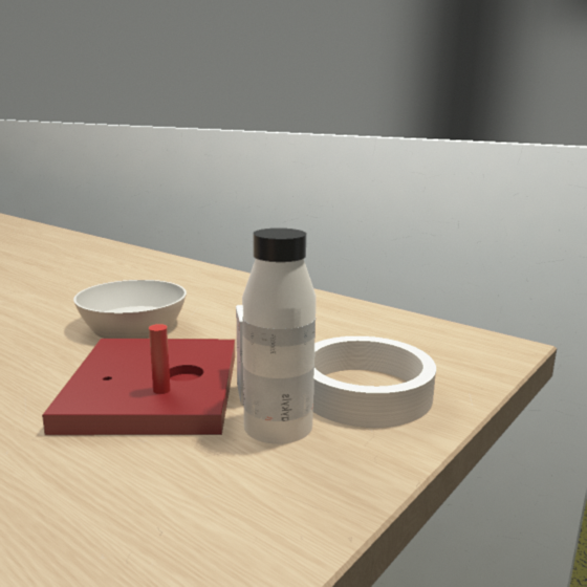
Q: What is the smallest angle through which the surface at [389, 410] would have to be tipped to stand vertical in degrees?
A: 0
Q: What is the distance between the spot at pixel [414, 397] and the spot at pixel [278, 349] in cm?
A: 10
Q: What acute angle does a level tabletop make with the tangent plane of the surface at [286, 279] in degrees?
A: 71
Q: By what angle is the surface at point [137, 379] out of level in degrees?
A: 0
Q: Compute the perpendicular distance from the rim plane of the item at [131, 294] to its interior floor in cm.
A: 2
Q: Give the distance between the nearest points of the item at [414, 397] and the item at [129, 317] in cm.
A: 14
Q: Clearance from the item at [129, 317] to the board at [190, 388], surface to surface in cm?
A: 2
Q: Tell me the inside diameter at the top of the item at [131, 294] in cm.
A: 9
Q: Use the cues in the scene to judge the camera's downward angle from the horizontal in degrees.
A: 18
